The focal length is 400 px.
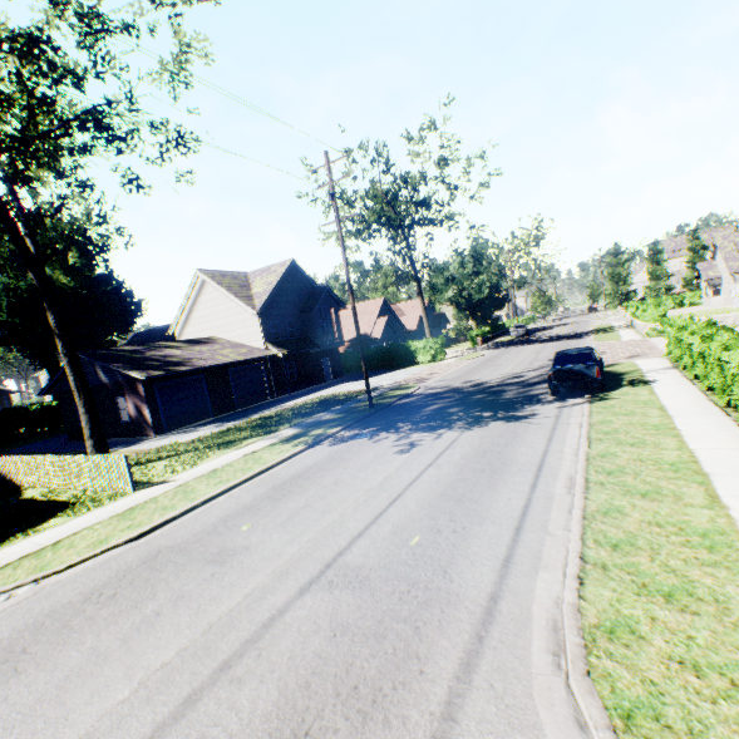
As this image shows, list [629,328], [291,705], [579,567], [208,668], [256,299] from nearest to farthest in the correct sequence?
[291,705], [208,668], [579,567], [256,299], [629,328]

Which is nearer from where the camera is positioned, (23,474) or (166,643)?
(166,643)

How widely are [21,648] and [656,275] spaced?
279ft

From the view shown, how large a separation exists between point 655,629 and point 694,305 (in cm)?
6399

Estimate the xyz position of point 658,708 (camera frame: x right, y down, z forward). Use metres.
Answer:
(2.41, 2.83, 3.23)

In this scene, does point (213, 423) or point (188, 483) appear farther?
point (213, 423)

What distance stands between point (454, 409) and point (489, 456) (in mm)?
6163

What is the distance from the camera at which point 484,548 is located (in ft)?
20.3

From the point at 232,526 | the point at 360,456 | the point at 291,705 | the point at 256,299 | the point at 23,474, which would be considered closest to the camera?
the point at 291,705

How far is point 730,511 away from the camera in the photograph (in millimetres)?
5766

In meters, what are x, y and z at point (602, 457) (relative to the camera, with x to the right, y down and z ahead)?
(5.08, 1.92, 8.57)

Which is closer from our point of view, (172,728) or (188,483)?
(172,728)

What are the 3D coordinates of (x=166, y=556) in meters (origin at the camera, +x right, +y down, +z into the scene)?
(-3.99, 3.68, 7.93)

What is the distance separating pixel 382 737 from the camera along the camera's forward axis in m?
3.53

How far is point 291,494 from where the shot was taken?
10061 mm

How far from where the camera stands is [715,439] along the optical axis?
27.6 ft

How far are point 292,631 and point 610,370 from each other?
59.0ft

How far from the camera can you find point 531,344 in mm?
39019

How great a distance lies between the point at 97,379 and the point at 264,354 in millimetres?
10422

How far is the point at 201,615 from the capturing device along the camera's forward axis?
5829mm

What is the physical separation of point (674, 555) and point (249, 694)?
5.41m

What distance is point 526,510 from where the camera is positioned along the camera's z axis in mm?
7146

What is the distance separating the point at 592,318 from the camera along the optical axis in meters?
67.1
